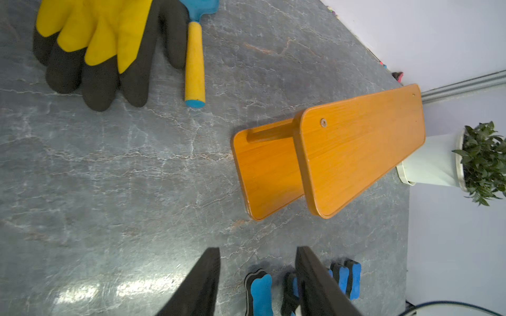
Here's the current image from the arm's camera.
What is the depth gap between the gripper fingertips and the blue rake at x=194, y=60, along the approach direction only? [cm] Round it.
19
On which side, left or right, of the fingers is the blue rake at x=194, y=60?
left
